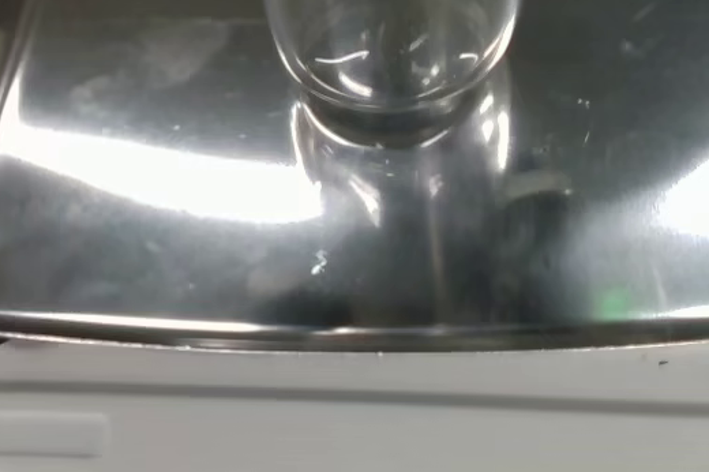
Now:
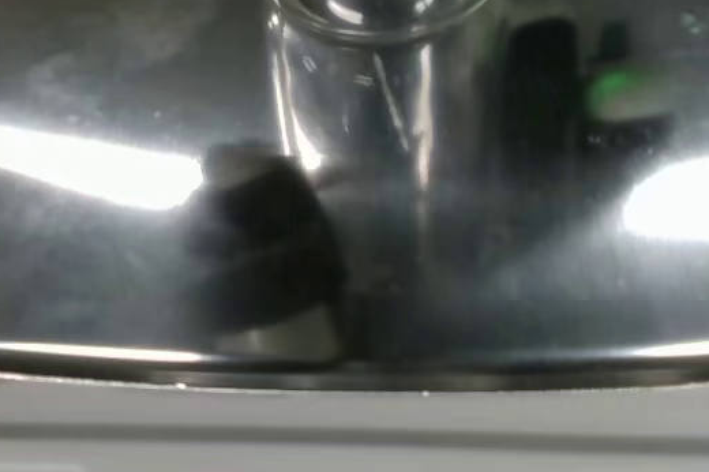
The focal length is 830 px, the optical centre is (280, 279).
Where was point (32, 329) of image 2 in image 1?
[70, 303]
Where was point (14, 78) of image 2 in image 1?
[59, 96]
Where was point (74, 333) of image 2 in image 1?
[104, 306]
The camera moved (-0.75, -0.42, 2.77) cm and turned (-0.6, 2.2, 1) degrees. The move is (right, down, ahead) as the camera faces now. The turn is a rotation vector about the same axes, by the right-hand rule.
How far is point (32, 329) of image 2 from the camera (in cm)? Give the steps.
In image 1: (70, 303)
Lens distortion: small
Corrected for the turn = (70, 303) rotated by (0.6, -2.2, -1) degrees = (36, 298)
Parallax in y = 298 - 329 = -31 px
Pixels from centre = 298 - 279 = 19 px
Depth = (focal length * move down - pixels from centre * move ahead) / parallax = (830 * (-0.42) - 19 * 2.77) / (-31) = (-348.6 - 52.63) / (-31) = -401.23 / (-31) = 12.9 cm
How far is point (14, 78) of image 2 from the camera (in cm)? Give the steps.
In image 1: (59, 96)
Lens distortion: small
Corrected for the turn = (59, 96) rotated by (0.6, -2.2, -1) degrees = (21, 89)
Parallax in y = 89 - 78 = 11 px
Pixels from centre = 89 - 279 = -190 px
Depth = (focal length * move down - pixels from centre * move ahead) / parallax = (830 * (-0.42) - (-190) * 2.77) / 11 = (-348.6 - (-526.3)) / 11 = 177.7 / 11 = 16.2 cm
